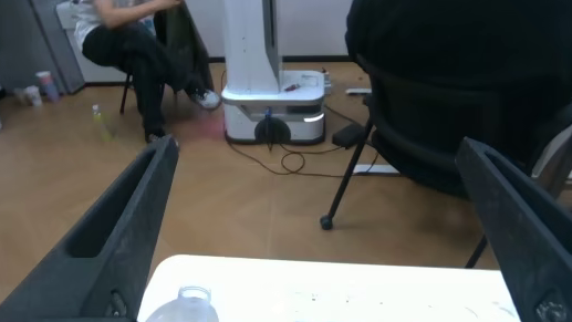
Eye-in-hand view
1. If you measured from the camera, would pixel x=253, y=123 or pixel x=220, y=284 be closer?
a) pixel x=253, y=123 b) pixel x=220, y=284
b
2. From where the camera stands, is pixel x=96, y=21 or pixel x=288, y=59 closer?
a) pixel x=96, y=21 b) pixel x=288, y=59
a
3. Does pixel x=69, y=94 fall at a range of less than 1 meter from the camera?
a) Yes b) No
b
